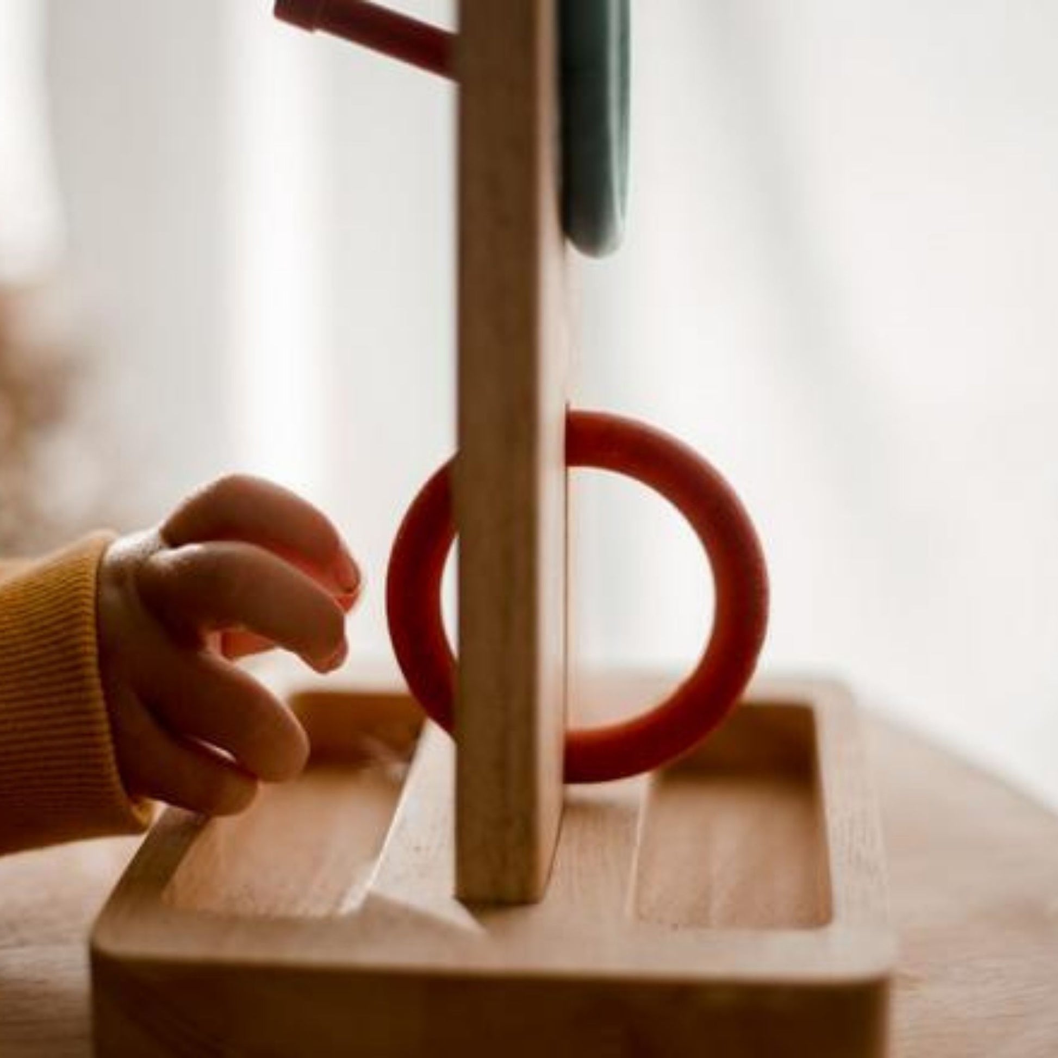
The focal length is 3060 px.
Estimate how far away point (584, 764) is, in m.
0.564
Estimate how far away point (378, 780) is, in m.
0.623
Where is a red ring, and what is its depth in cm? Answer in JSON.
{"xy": [716, 542], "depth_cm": 54.5}
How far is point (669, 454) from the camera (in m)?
0.541
